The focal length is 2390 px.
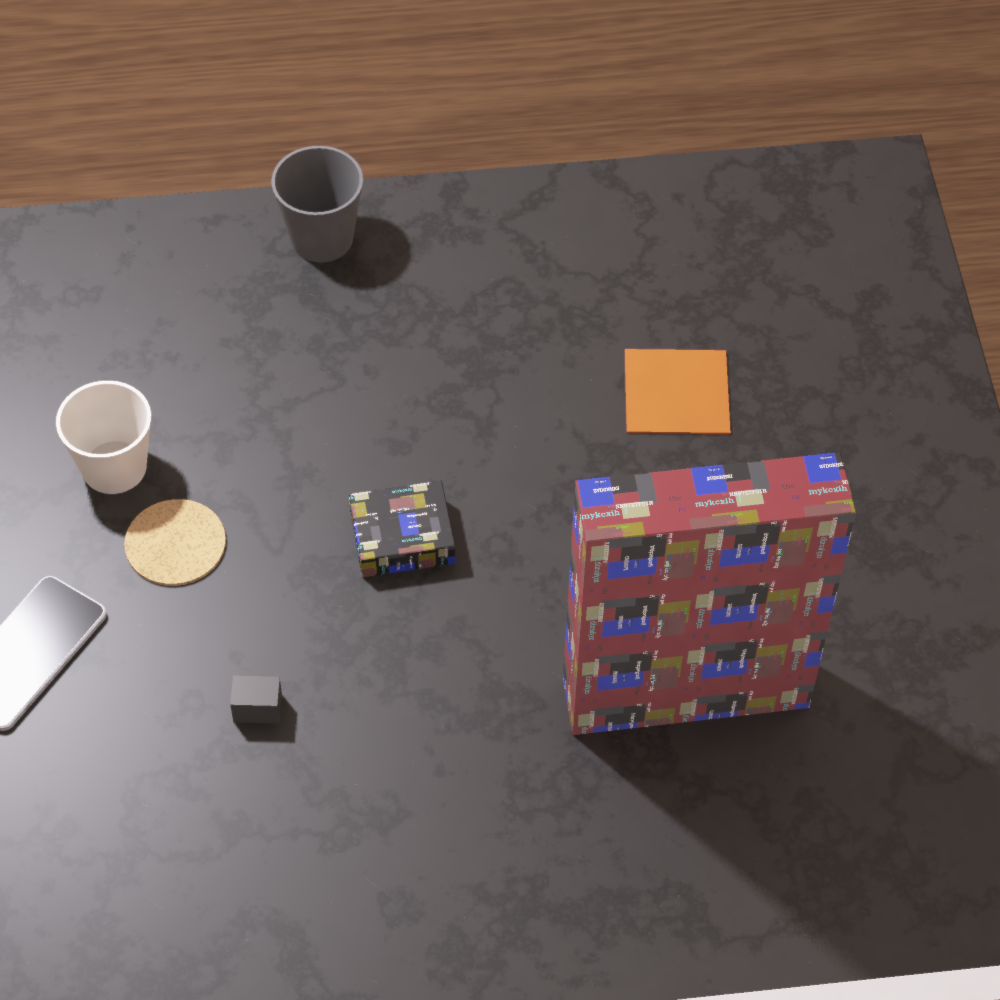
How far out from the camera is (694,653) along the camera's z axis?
6.344ft

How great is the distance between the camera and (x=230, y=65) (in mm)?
3325

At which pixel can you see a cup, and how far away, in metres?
(106, 434), 2.175 metres

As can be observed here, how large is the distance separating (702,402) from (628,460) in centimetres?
9.5

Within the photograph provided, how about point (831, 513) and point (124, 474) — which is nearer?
point (831, 513)

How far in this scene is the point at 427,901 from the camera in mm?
1937

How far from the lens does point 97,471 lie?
83.22 inches

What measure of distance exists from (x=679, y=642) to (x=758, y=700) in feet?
0.448

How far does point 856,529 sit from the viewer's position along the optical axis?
7.027ft

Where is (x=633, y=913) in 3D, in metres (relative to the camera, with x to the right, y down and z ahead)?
(0.108, 0.335, 1.933)

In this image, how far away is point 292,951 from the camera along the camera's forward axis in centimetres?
191.2

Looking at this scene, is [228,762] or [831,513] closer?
[831,513]

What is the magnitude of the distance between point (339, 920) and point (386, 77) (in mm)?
1669

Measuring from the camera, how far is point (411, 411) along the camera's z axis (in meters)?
2.210

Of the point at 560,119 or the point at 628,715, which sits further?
the point at 560,119

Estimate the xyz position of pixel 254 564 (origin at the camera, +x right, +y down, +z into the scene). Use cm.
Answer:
(-21.8, 5.7, 211.5)

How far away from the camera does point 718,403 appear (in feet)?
7.266

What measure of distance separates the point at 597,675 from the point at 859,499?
1.176 feet
